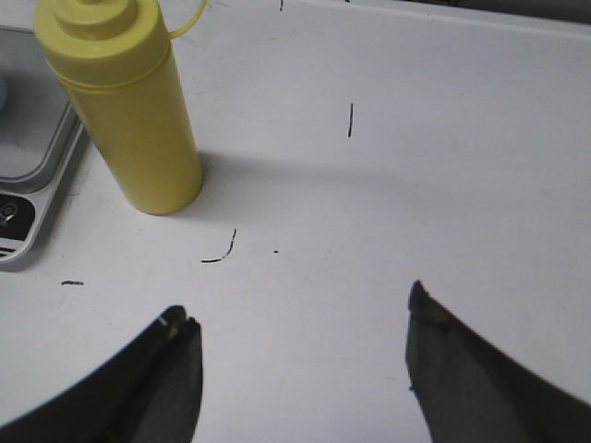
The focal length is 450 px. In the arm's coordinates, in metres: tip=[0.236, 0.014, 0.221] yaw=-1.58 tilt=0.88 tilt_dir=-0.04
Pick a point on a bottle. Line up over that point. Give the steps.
Bottle: pixel (107, 48)
Where the gripper would land: (294, 419)
Error right in the picture ≈ -0.089 m
Error up in the picture ≈ 0.145 m
Picture right, in the arm's axes = (cos(yaw), sin(yaw)) = (cos(-1.58), sin(-1.58)) = (-0.009, -1.000)
Picture up, in the arm's axes = (-sin(yaw), cos(yaw)) = (1.000, -0.009)
Move = error right × picture right + error up × picture up = -0.089 × (-0.009, -1.000) + 0.145 × (1.000, -0.009) = (0.146, 0.088) m
New position = tip + move = (0.236, 0.014) + (0.146, 0.088) = (0.382, 0.102) m
Length of the move = √(0.146² + 0.088²) = 0.170 m
Lined up to begin with (within 0.02 m)? 0.170 ≥ 0.02, so no
